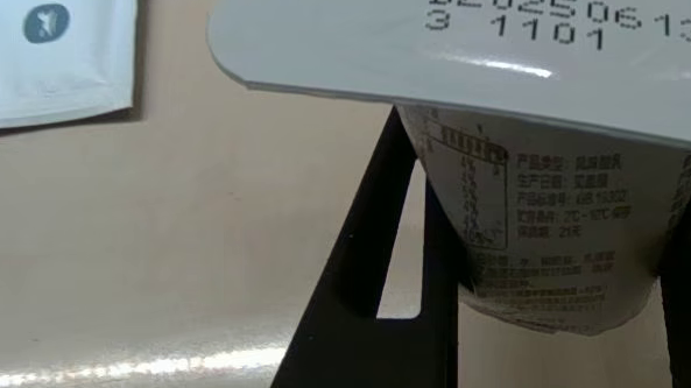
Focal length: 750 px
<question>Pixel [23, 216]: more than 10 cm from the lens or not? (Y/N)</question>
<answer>Y</answer>
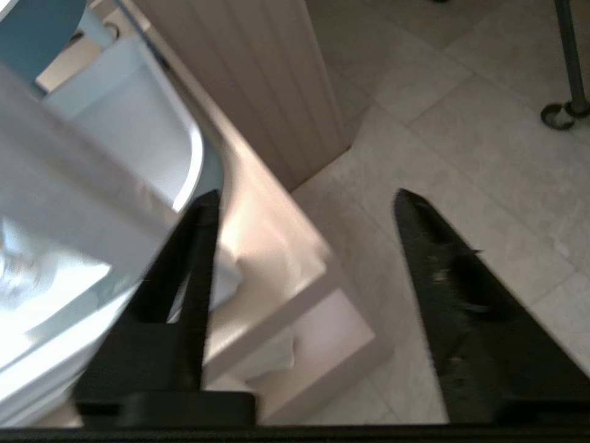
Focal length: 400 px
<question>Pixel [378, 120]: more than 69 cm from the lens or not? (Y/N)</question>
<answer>Y</answer>
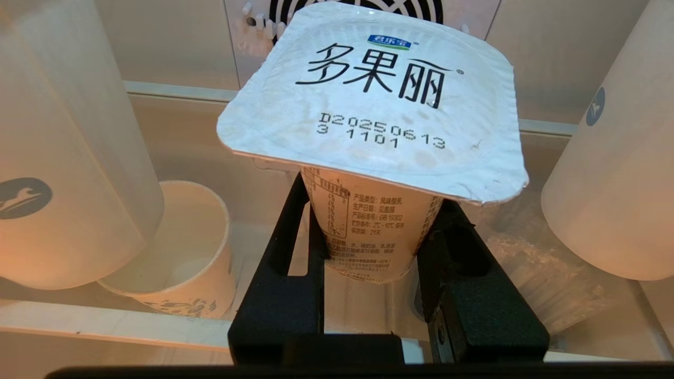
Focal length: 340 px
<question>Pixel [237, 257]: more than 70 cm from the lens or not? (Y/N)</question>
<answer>N</answer>
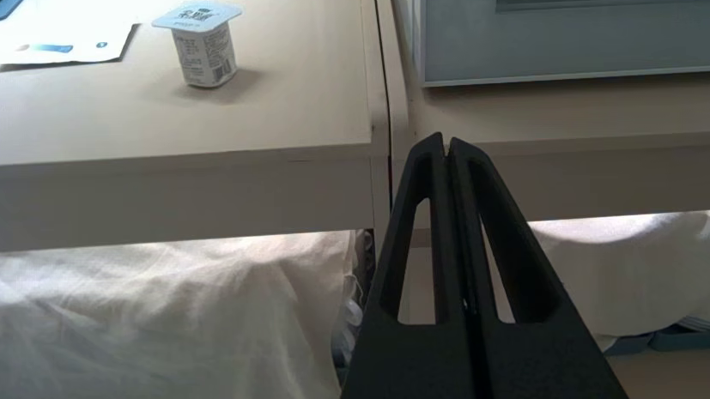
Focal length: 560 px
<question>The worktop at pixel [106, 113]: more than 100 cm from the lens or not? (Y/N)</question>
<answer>N</answer>
